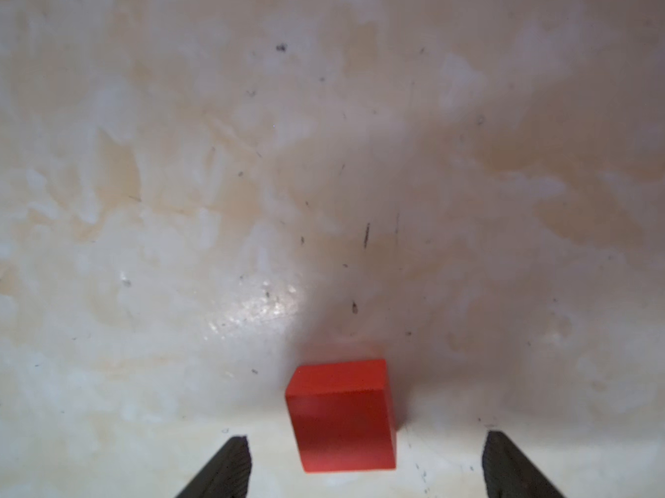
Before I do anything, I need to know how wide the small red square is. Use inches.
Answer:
To grasp the small red square, the gripper must open about 1.2 in.
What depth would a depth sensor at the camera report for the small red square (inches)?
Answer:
The small red square is at a depth of 3.8 in.
